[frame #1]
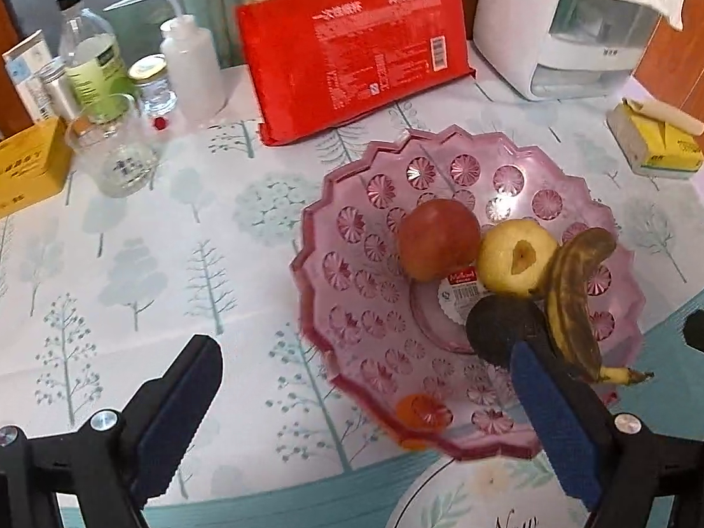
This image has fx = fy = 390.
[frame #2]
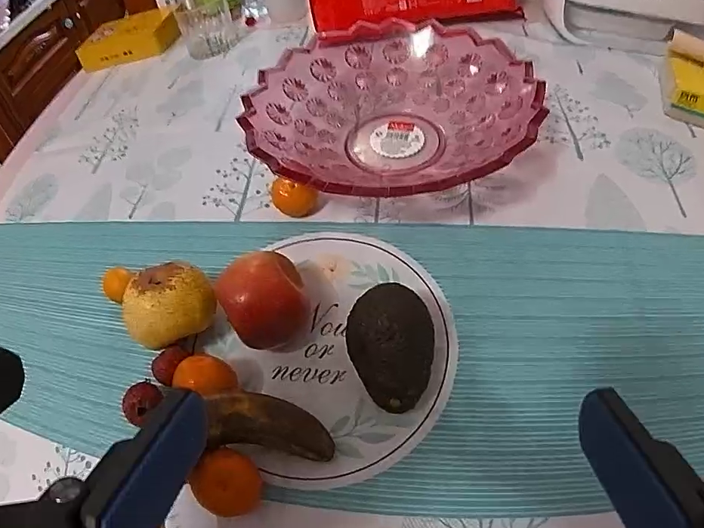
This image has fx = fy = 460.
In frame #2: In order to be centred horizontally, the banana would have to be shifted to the right.
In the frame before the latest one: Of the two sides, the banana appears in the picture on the right.
